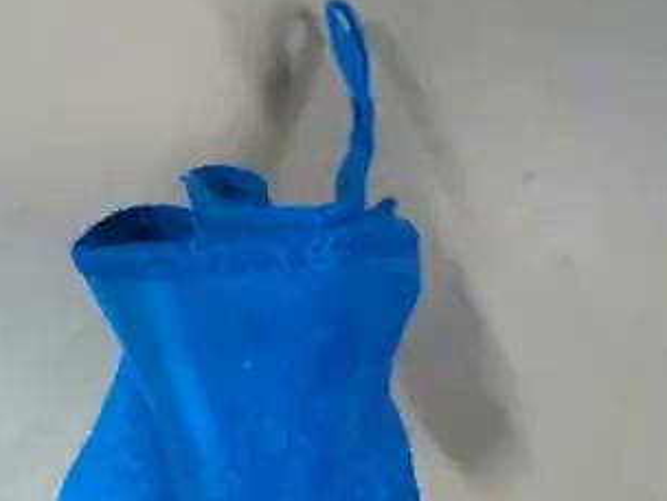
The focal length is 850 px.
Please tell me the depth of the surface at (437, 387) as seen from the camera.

26.4 centimetres

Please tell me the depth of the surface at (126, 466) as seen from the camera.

14.2 centimetres

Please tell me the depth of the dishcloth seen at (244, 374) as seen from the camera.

13.1 centimetres

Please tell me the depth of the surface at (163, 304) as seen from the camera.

13.0 centimetres

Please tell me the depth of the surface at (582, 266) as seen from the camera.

26.2 centimetres

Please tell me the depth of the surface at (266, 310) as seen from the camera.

13.0 centimetres

